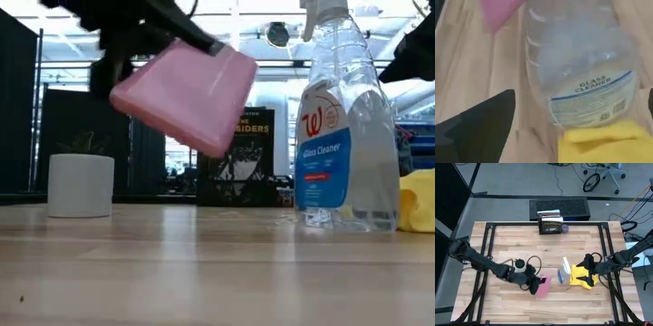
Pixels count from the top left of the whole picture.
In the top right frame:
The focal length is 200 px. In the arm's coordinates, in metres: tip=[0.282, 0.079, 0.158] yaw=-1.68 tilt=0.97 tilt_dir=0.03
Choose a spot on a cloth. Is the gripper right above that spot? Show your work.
Cloth: at (612, 150)
Going straight down, the gripper lands at: (597, 149)
Gap right in the image: about 0.017 m
Gap up in the image: about -0.001 m
Image right, in the arm's axes = (cos(yaw), sin(yaw)) = (cos(-1.68), sin(-1.68)) = (-0.109, -0.994)
Image up, in the arm's axes = (-sin(yaw), cos(yaw)) = (0.994, -0.109)
Move = gap right * image right + gap up * image up = 0.017 * (-0.109, -0.994) + (-0.001) * (0.994, -0.109) = (-0.003, -0.017) m
Target = tip + move = (0.282, 0.079) + (-0.003, -0.017) = (0.279, 0.062) m
Distance to move = sqrt((-0.003)^2 + (-0.017)^2) = 0.017 m
Lined up (within 0.02 m)? 0.017 < 0.02, so yes
